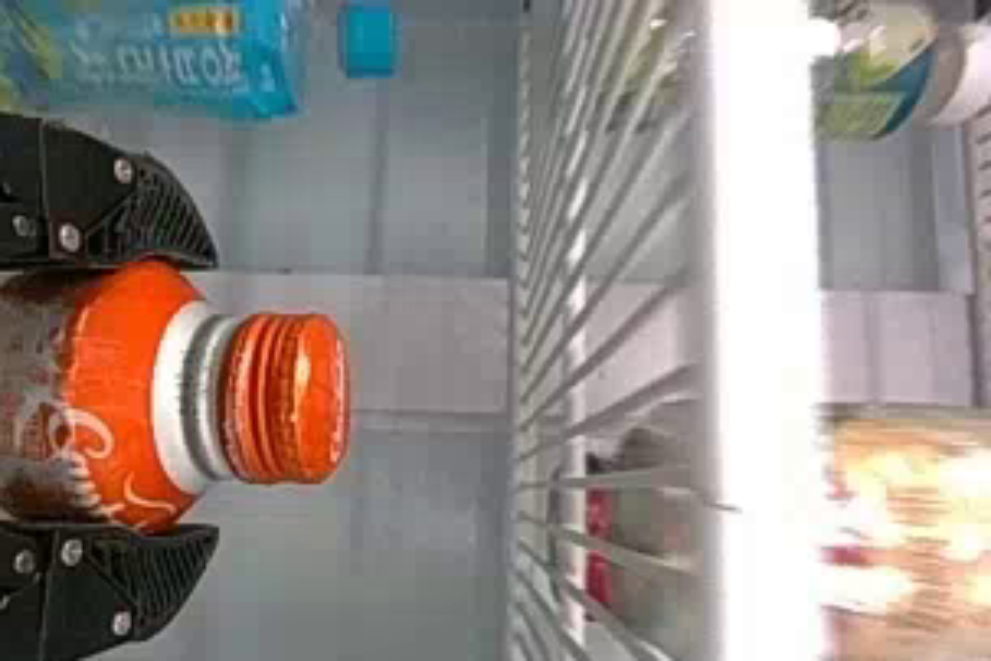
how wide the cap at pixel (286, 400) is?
1.1 inches
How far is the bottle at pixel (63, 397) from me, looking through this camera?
The depth is 5.3 inches.
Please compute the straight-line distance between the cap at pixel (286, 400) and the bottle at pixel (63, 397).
Just about 1.6 inches.
